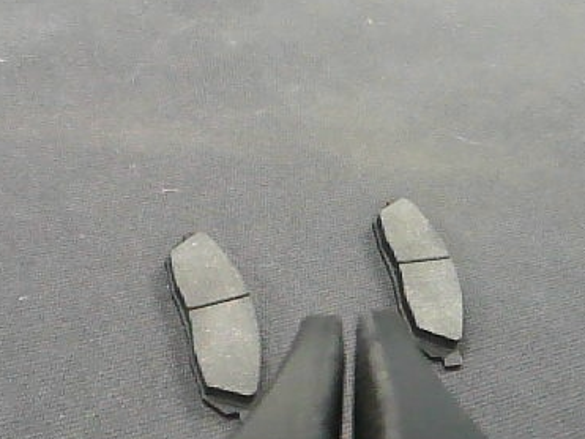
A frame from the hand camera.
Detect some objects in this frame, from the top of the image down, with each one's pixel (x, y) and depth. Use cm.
- gray brake pad: [424, 278], 42.5 cm
- gray brake pad: [215, 305], 38.9 cm

